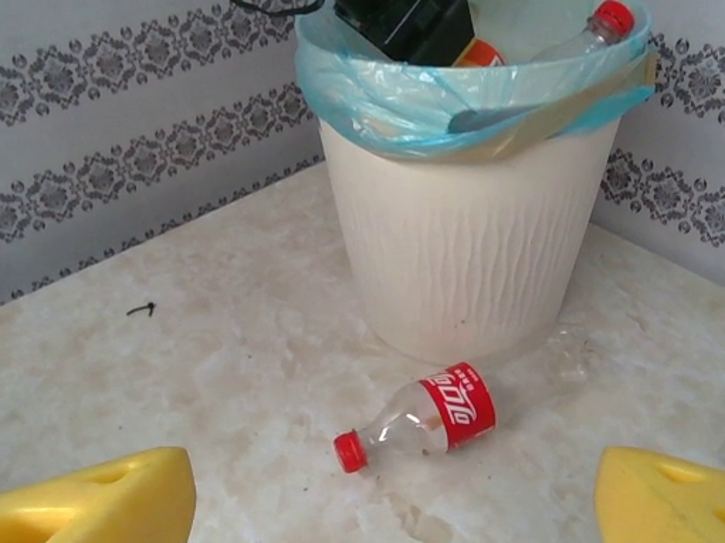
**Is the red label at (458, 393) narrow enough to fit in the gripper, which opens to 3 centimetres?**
nope

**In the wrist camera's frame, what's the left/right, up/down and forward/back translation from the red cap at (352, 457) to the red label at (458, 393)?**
8.4 centimetres to the right / 4.5 centimetres up / 1.7 centimetres forward

